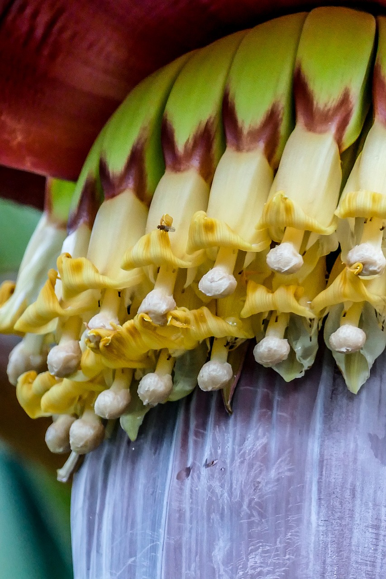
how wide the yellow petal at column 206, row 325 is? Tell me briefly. Looks like 0.013 m.
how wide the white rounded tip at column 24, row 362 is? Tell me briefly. Looks like 0.012 m.
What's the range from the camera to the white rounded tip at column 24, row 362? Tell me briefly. Roughly 0.371 m.
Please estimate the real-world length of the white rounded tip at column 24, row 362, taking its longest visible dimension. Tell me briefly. 0.017 m or so.
